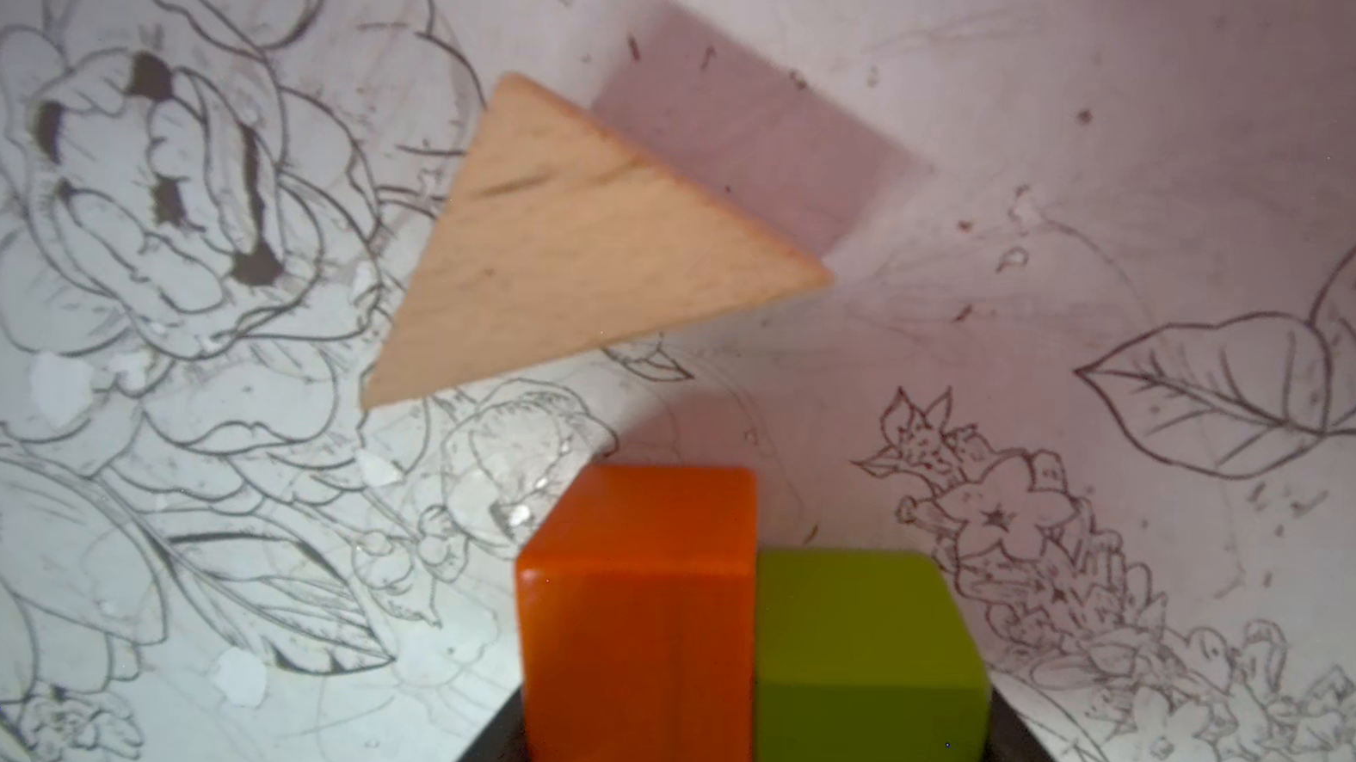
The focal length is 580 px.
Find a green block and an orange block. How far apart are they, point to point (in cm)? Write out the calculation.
Green block: pixel (872, 685), depth ≈ 7.2 cm
Orange block: pixel (637, 562), depth ≈ 7.0 cm
Difference across the image ≈ 3.2 cm
Depth difference = 7.2 - 7.0 = 0.2 cm
Total distance = √(difference across the image² + depth difference²) = √(3.2² + 0.2²) = 3.2 cm
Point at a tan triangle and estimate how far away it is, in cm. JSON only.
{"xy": [585, 251], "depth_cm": 6.3}
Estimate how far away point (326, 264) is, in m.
0.09
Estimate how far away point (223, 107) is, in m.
0.09
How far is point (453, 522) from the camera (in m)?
0.10
